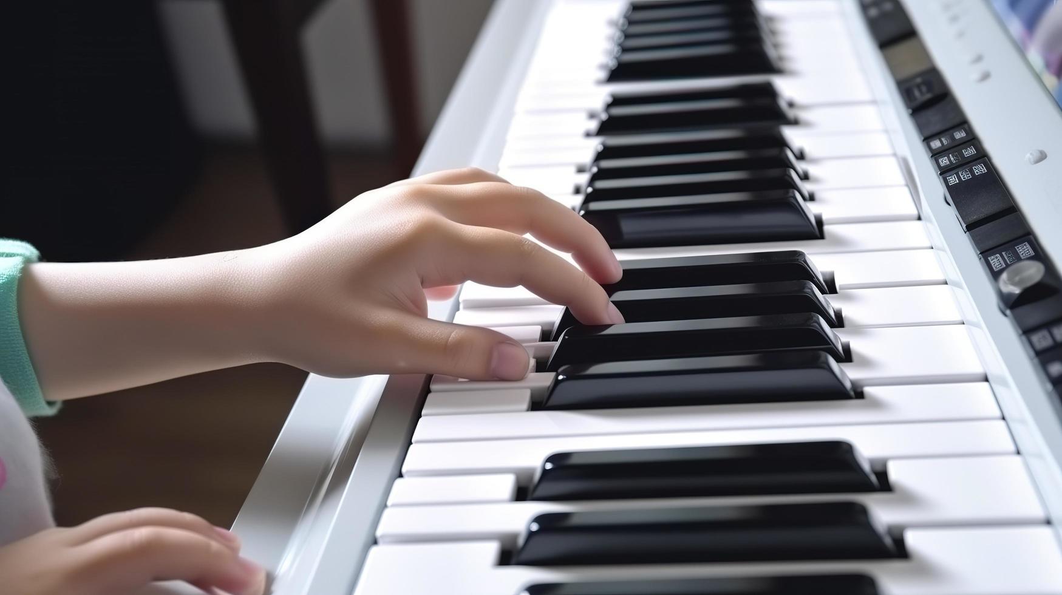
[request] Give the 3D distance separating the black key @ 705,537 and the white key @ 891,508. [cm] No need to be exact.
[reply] 4
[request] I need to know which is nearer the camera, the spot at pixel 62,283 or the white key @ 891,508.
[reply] white key @ 891,508
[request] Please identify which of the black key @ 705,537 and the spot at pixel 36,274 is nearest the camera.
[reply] black key @ 705,537
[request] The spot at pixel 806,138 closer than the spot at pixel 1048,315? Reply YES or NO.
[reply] NO
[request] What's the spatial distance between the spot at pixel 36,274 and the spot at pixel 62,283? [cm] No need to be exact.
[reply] 1
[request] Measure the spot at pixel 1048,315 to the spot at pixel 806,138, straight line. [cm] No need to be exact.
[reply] 14
